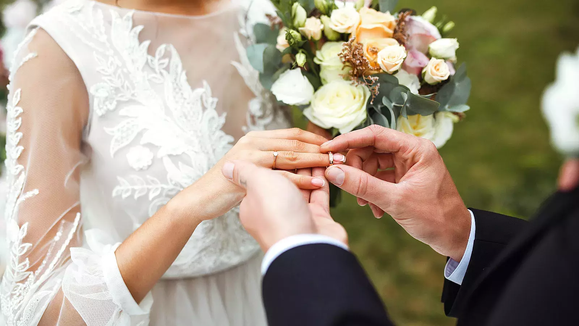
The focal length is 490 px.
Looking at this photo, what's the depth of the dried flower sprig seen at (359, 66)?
~0.730 metres.
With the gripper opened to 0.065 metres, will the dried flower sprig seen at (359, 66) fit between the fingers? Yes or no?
Yes.
